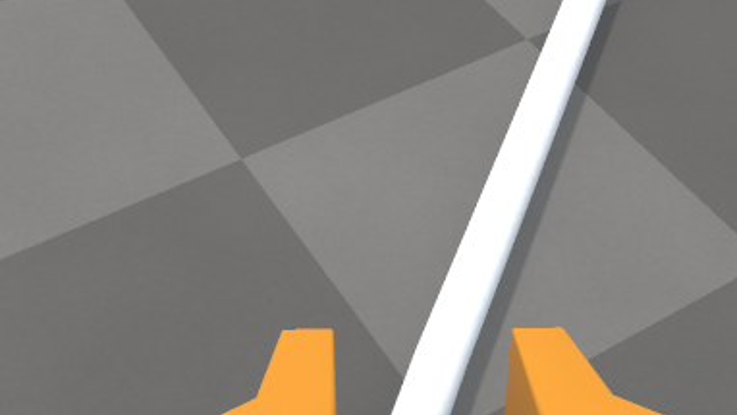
what is distance between the point at [573, 201] and the point at [344, 184]
In cm, please. No need to be exact. Don't use digits.
Answer:
three centimetres
Give me the depth of the point at [618, 6]. In cm, please. No need to be exact. Don't use digits.
Answer:
seventeen centimetres
Tell me how far it is between the point at [618, 6] and the point at [556, 232]. In cm, please. No need to be exact. Don't use digits.
Answer:
five centimetres
Could you estimate how far the point at [344, 184] is from the camera in cm? No need to be exact. Don't use digits.
Answer:
fourteen centimetres
Work out which of the point at [475, 45] and the point at [556, 232] is closer to the camera.
Answer:
the point at [556, 232]
Estimate how far from the lens the point at [462, 151] is. In cm, please. No need to be exact. Don't use digits.
Answer:
fifteen centimetres
Is the gap between the camera and the point at [573, 201] smaller than 7 centimetres? (yes/no)
Answer:
no
